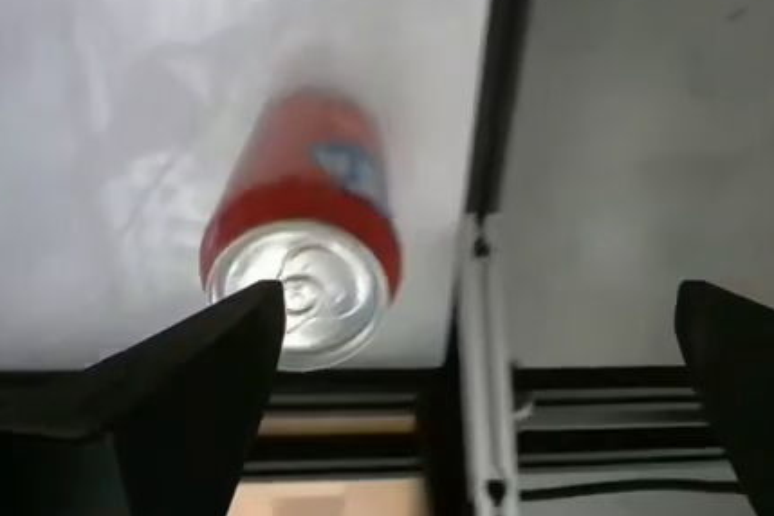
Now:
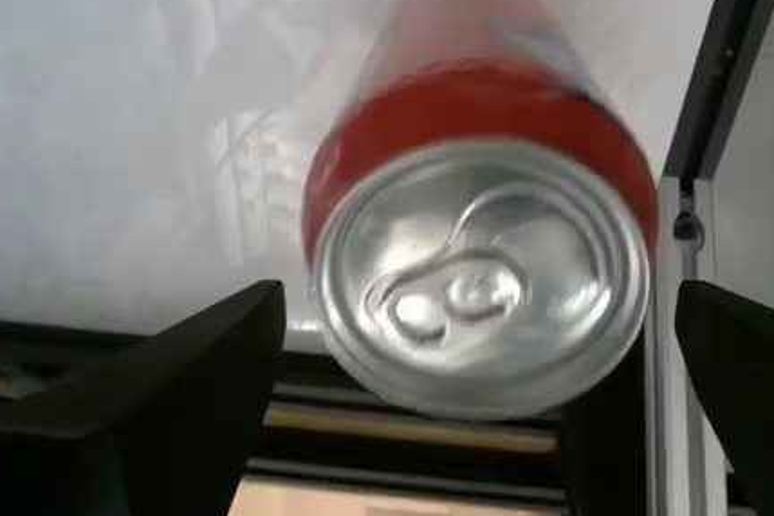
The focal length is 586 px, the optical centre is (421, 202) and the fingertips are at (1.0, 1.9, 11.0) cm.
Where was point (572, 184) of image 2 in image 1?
[346, 245]
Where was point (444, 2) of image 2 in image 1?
[287, 122]
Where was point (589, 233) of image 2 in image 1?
[353, 269]
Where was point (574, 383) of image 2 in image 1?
[351, 350]
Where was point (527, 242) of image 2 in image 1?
[322, 273]
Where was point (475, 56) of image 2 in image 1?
[296, 172]
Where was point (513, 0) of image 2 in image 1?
[329, 124]
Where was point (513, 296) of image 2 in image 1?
[315, 300]
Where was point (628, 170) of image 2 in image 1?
[379, 237]
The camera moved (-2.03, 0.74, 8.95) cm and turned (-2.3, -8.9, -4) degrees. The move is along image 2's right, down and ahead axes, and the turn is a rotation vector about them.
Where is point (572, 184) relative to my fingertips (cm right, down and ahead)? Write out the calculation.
Same point in image 1: (346, 245)
Lens distortion: small
Without the rotation = (346, 245) rotated by (2.3, 8.9, 4) degrees = (435, 219)
Disparity in x = 435 − 572 = -137 px
Pixels from centre = 435 − 421 = 14 px
Depth = (focal length × move right − pixels from centre × move ahead) / disparity = (586 × (-2.03) − 14 × 8.95) / (-137) = (-1189.58 − 125.3) / (-137) = -1314.88 / (-137) = 9.6 cm
Right of the camera = (x − centre x) × depth / focal length = (572 − 421) × 9.6 / 586 = 2.5 cm
Down from the camera = (y − centre y) × depth / focal length = (184 − 202) × 9.6 / 586 = -0.3 cm
From the fingertips = (right, down, depth) − fingertips = (2.5, -0.3, 9.6) − (1.0, 1.9, 11.0) = (1.5, -2.2, -1.4) cm
If I closed now, would that point be between the fingertips? no
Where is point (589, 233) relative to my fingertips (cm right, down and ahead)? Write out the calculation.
Same point in image 1: (353, 269)
Lens distortion: small
Without the rotation = (353, 269) rotated by (2.3, 8.9, 4) degrees = (441, 243)
Disparity in x = 441 − 589 = -148 px
Pixels from centre = 441 − 421 = 20 px
Depth = (focal length × move right − pixels from centre × move ahead) / disparity = (586 × (-2.03) − 20 × 8.95) / (-148) = (-1189.58 − 179) / (-148) = -1368.58 / (-148) = 9.2 cm
Right of the camera = (x − centre x) × depth / focal length = (589 − 421) × 9.2 / 586 = 2.6 cm
Down from the camera = (y − centre y) × depth / focal length = (233 − 202) × 9.2 / 586 = 0.5 cm
From the fingertips = (right, down, depth) − fingertips = (2.6, 0.5, 9.2) − (1.0, 1.9, 11.0) = (1.6, -1.4, -1.8) cm
If I closed now, would that point be between the fingertips? no
